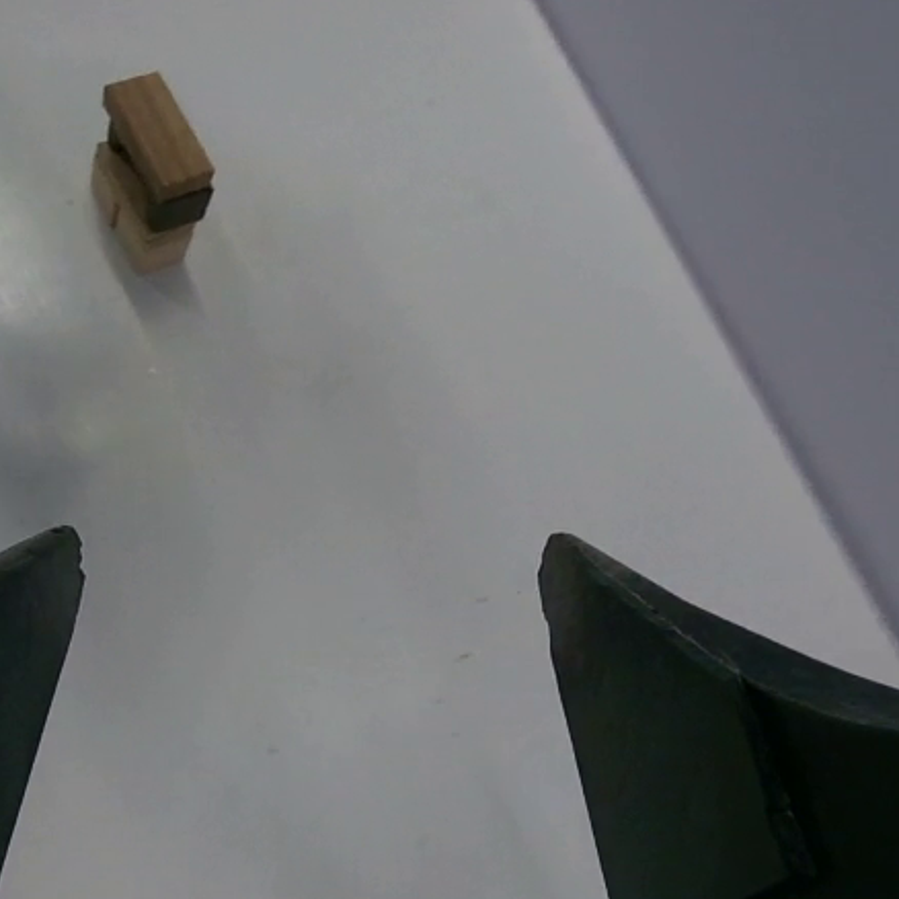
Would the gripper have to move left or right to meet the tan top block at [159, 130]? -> left
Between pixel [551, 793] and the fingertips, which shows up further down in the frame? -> pixel [551, 793]
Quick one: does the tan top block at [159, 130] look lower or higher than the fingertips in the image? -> higher
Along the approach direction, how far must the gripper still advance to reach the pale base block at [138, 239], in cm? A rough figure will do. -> 28
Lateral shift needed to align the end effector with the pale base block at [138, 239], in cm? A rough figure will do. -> 10 left
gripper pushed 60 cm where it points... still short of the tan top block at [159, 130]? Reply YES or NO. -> NO
